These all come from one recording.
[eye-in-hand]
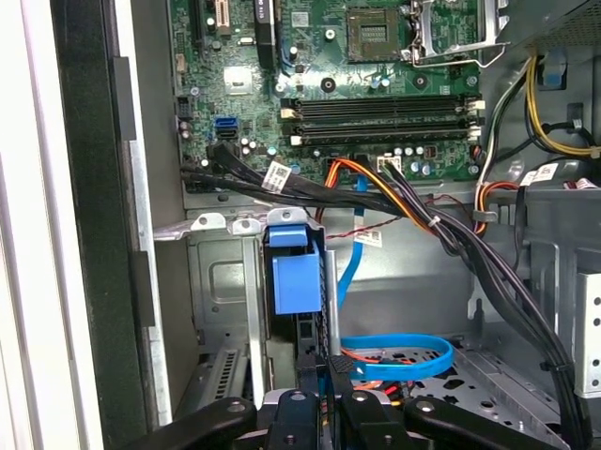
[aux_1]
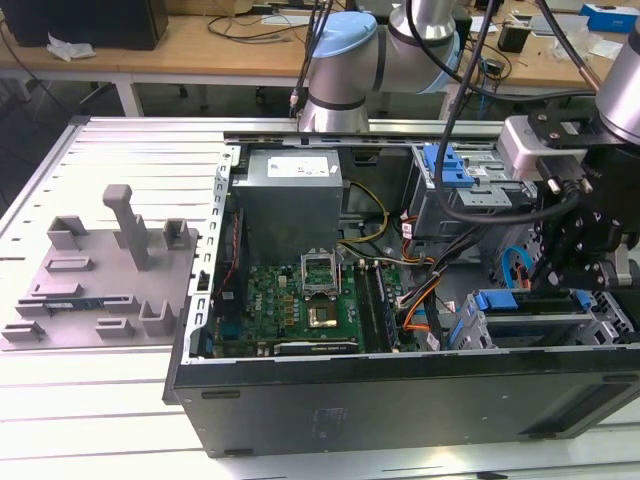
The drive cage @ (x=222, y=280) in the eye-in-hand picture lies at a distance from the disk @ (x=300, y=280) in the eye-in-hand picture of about 16.8 centimetres.
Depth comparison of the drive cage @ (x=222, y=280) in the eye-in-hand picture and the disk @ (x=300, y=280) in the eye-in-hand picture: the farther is the drive cage.
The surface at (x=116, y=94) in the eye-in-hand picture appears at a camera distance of 14.4 centimetres.
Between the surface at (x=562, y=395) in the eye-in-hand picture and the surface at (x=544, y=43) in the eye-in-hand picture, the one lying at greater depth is the surface at (x=544, y=43) in the eye-in-hand picture.
